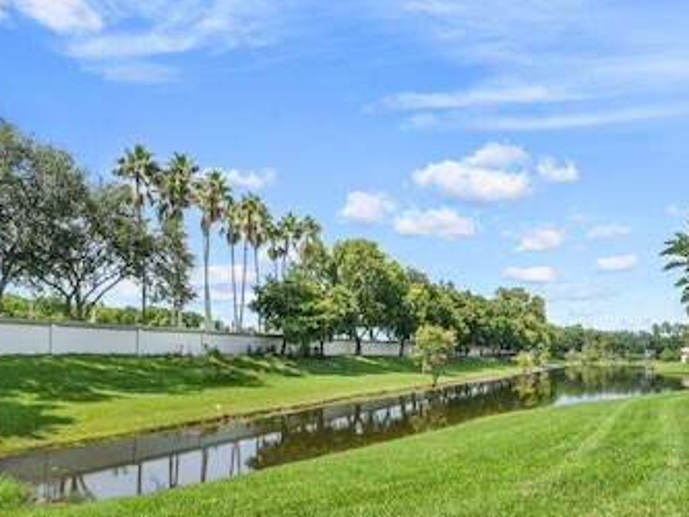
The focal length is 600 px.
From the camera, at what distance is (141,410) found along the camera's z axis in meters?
17.7

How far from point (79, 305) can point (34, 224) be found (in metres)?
7.10

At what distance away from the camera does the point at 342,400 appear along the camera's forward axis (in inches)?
1016

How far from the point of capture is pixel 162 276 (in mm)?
36301

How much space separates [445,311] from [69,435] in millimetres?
55450

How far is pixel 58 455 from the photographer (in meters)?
11.3

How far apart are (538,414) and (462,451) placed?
8.61 m

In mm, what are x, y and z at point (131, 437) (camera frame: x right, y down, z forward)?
(-5265, 4425, 14019)

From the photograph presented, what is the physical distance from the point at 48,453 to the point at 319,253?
44.6 m

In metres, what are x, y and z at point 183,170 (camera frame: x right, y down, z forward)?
(-10.57, -5.54, 39.15)

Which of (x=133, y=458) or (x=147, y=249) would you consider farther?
(x=147, y=249)

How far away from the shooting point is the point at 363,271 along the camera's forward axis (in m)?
54.3

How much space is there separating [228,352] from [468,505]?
115 ft

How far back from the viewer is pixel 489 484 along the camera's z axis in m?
7.39

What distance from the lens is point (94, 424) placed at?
14.7 meters

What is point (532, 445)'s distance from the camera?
1047cm

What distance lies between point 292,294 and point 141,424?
989 inches

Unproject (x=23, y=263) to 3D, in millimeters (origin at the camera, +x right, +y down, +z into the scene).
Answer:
(-16208, 314, 29270)

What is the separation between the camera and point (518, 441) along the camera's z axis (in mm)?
11080

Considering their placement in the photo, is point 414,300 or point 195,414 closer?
point 195,414

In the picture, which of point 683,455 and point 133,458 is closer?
point 683,455

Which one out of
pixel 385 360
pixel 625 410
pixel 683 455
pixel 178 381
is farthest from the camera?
pixel 385 360

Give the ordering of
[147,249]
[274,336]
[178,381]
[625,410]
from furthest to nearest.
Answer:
[274,336] → [147,249] → [178,381] → [625,410]
